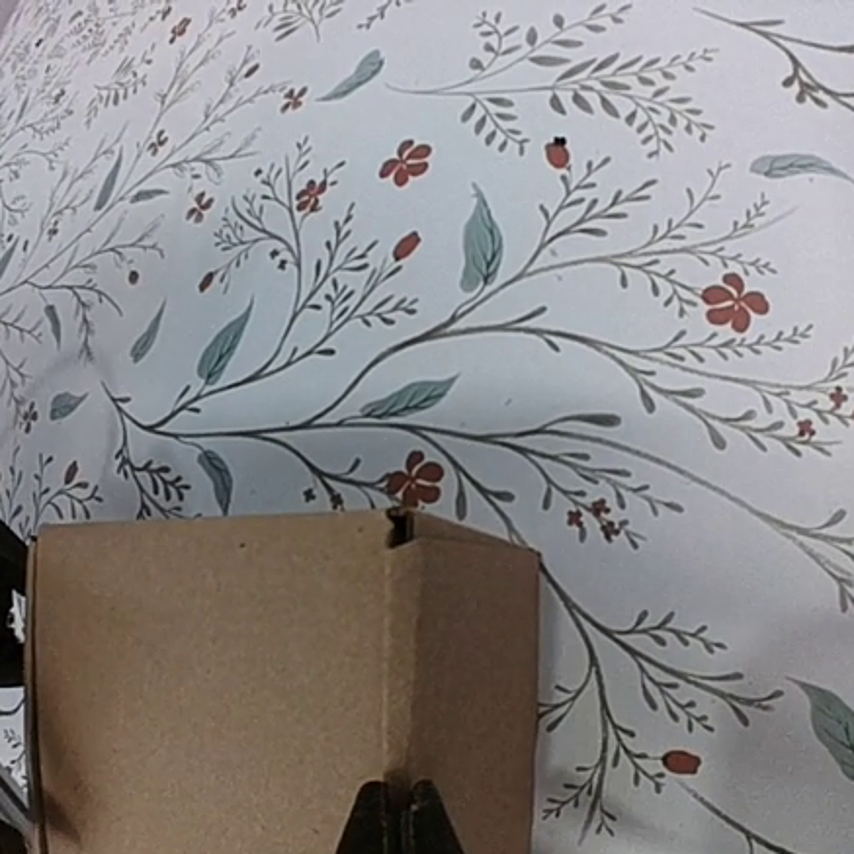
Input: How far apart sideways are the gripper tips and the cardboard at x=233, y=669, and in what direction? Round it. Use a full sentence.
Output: Compared with the fingertips, the cardboard sits off to the side by 0.03 metres to the left.
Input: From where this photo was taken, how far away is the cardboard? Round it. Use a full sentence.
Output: The cardboard appears at a camera distance of 0.11 metres.
